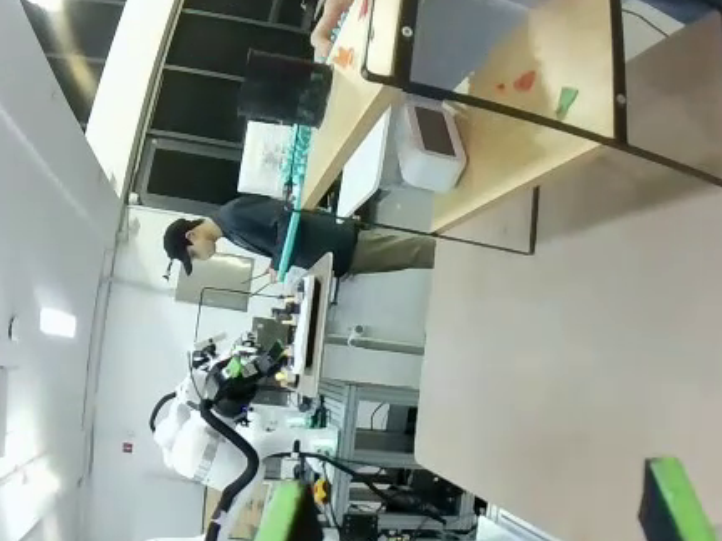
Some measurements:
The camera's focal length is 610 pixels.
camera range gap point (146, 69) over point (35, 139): 226cm
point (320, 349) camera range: 232cm
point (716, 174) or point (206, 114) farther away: point (206, 114)
